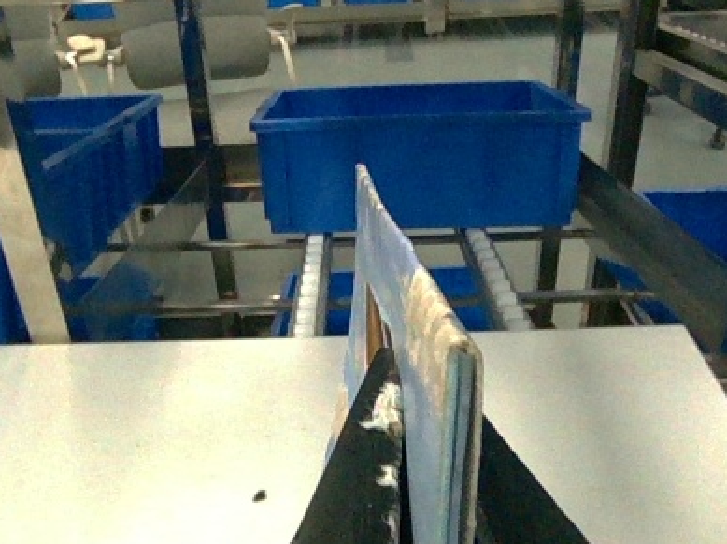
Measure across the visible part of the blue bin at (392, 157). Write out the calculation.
True size ≈ 44.0 cm
Edge pixels: (259, 162), (577, 152)
Size in pixels = sqrt((577 - 259)^2 + (162 - 152)^2) = 318 px
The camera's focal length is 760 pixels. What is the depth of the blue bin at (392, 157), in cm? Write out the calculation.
Distance = focal length * true size / size in pixels = 760 * 44.0 / 318 = 105.2 cm
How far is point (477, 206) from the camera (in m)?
1.071
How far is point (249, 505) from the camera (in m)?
0.529
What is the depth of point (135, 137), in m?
1.187
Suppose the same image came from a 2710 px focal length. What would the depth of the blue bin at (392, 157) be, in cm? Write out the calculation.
Distance = focal length * true size / size in pixels = 2710 * 44.0 / 318 = 375.0 cm
